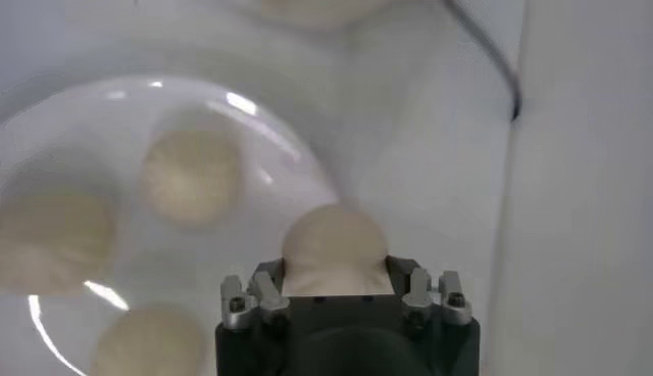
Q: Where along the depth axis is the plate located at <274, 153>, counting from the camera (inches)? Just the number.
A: 12.6
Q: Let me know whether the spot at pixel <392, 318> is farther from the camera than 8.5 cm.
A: yes
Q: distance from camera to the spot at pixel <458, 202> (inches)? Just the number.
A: 15.6
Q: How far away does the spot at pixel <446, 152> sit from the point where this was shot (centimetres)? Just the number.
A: 39.6
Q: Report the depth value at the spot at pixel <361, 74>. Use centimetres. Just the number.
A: 36.9
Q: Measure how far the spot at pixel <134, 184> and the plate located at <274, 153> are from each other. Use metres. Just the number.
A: 0.125
